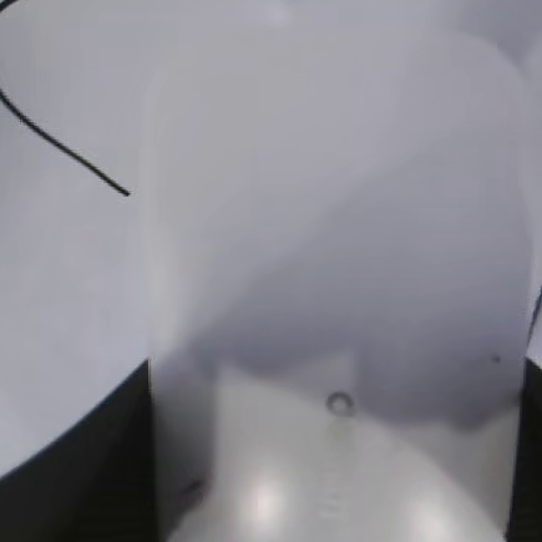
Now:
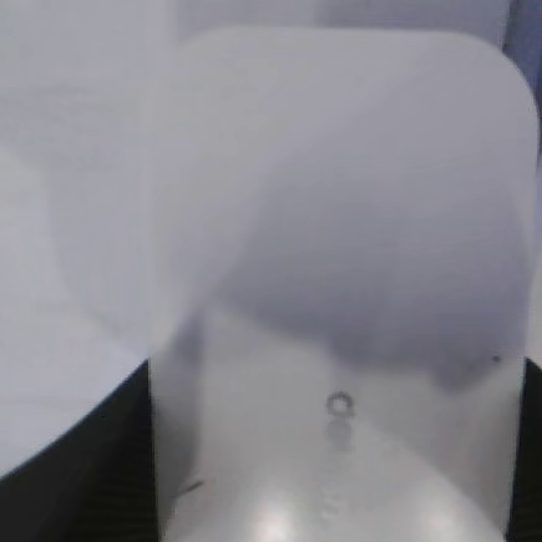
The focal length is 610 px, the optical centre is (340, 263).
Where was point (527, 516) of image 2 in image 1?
on the gripper
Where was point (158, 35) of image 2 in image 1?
out of view
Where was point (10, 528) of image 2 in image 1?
on the gripper
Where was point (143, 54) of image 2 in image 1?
out of view
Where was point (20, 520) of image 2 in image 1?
on the gripper
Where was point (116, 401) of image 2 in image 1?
on the gripper
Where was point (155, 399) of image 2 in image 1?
on the gripper
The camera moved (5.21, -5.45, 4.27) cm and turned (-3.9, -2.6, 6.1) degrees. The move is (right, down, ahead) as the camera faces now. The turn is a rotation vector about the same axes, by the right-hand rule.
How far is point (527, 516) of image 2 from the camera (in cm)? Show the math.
Match in image 1: it moves with the camera, so can't triangulate
Depth ≈ 9.8 cm
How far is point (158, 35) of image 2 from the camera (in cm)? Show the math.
Match in image 1: out of view, so can't triangulate
Depth ≈ 13.9 cm
